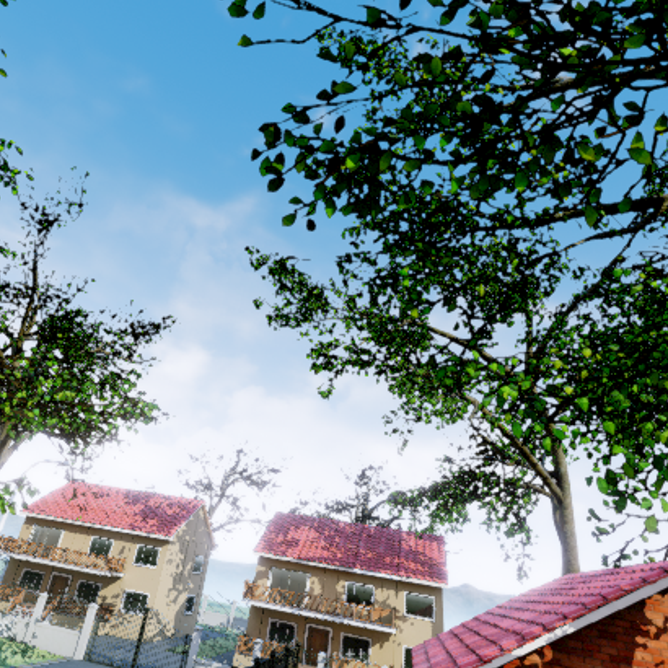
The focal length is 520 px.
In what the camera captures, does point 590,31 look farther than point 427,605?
No

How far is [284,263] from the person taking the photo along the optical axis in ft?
129

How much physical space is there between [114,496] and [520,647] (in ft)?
140

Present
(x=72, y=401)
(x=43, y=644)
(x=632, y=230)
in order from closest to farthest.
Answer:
(x=632, y=230) < (x=72, y=401) < (x=43, y=644)

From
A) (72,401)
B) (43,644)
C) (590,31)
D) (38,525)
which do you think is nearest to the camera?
(590,31)

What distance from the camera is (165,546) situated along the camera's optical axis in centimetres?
4123

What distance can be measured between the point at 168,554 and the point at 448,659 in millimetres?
32756

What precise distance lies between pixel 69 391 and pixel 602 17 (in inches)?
300

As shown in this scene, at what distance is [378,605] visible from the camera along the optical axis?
38319mm

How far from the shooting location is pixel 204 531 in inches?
1908

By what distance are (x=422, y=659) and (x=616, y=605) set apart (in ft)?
21.4

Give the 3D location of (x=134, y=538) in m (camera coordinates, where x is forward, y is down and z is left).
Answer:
(41.70, 15.61, 15.79)

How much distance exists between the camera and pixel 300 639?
125 ft

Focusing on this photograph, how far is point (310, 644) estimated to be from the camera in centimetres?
3787

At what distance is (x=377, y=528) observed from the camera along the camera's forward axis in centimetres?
4464

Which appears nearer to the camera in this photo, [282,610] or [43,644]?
[43,644]

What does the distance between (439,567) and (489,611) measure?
20.4m

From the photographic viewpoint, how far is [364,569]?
3879cm

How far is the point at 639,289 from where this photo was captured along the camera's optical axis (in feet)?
31.1

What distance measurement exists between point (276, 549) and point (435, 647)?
24431 mm

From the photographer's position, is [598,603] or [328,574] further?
[328,574]

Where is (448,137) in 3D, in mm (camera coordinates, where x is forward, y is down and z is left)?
(3162, -1226, -695)

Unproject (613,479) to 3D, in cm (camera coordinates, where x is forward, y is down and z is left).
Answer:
(771, 188, -370)
